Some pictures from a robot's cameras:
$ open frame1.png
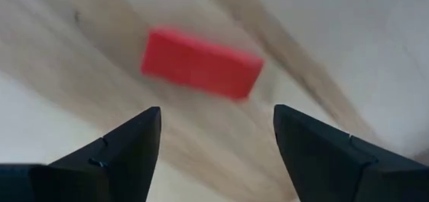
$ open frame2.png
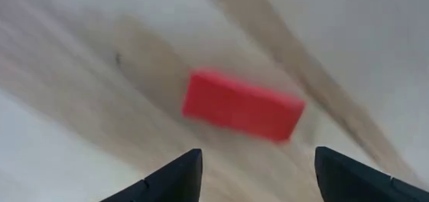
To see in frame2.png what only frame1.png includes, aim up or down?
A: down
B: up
A
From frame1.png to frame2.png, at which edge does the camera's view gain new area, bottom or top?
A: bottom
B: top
B
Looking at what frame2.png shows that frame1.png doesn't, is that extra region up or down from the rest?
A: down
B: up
B
